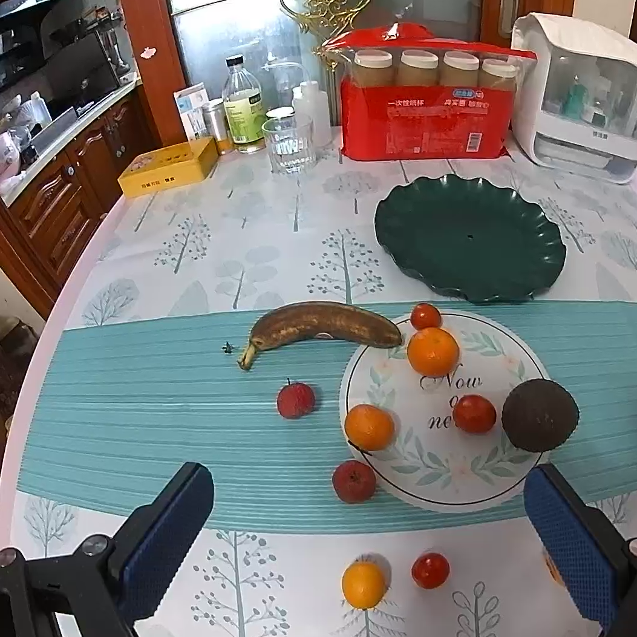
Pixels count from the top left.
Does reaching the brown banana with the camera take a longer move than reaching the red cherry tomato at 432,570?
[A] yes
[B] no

A

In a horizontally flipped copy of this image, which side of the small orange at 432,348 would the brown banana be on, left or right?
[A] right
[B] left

A

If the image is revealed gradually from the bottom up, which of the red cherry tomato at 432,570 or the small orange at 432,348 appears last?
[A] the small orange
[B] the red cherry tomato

A

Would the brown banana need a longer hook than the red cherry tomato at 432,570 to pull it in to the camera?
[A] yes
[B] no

A

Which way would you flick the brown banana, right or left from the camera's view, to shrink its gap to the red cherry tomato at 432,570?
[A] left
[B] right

B

